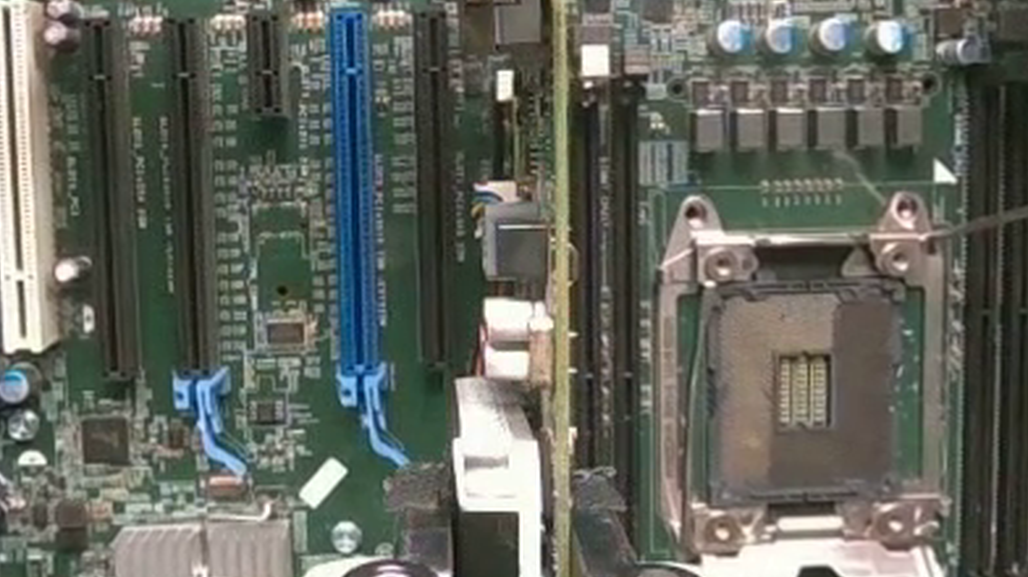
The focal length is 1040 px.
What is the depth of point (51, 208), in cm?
25.8
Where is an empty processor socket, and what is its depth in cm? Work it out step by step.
Pixel: (798, 389)
Edges: (802, 284), (807, 499)
Apparent size = sqrt((807 - 802)^2 + (499 - 284)^2) = 215 px
Real size ≈ 5.7 cm
Distance from the camera = focal length * real size / apparent size = 1040 * 5.7 / 215 = 27.6 cm
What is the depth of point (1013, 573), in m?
0.272
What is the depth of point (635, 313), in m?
0.265
